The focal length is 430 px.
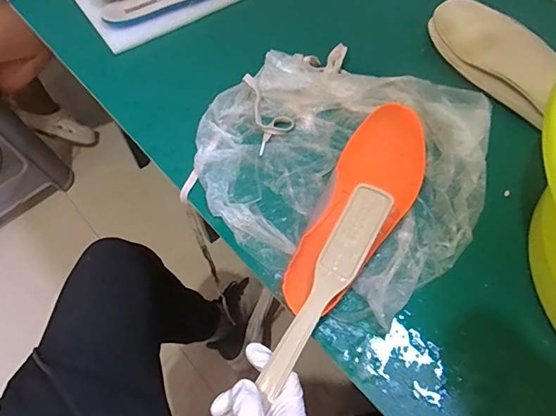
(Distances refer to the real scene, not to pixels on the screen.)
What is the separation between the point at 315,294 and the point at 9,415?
40.2 cm

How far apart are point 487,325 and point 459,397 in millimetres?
70

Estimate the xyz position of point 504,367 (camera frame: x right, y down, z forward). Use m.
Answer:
(0.195, 0.137, 0.367)

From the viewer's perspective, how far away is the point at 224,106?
0.498 metres

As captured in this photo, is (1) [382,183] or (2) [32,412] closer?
(1) [382,183]

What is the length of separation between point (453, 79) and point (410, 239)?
0.240m

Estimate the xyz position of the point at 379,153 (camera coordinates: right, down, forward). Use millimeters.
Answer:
(109, -59, 459)

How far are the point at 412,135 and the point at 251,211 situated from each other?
7.59 inches

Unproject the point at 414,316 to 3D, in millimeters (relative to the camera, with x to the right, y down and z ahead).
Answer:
(125, 100, 393)

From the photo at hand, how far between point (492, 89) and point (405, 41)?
0.140 m

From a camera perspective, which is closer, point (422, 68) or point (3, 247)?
point (422, 68)

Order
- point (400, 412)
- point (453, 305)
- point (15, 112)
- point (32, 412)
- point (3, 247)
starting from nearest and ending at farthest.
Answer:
1. point (400, 412)
2. point (453, 305)
3. point (32, 412)
4. point (15, 112)
5. point (3, 247)

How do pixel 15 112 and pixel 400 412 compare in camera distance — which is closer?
pixel 400 412

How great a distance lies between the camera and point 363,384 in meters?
0.367

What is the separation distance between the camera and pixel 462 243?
0.423 m

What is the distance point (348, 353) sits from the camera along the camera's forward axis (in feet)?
1.240

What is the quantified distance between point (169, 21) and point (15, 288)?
1.157m

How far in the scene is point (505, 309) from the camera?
0.393m

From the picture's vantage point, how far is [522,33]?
1.808 feet

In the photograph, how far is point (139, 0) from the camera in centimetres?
60.9

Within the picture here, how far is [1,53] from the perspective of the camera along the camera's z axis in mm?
972

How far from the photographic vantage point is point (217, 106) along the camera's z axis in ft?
1.621

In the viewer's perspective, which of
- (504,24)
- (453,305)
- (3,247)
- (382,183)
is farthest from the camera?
(3,247)
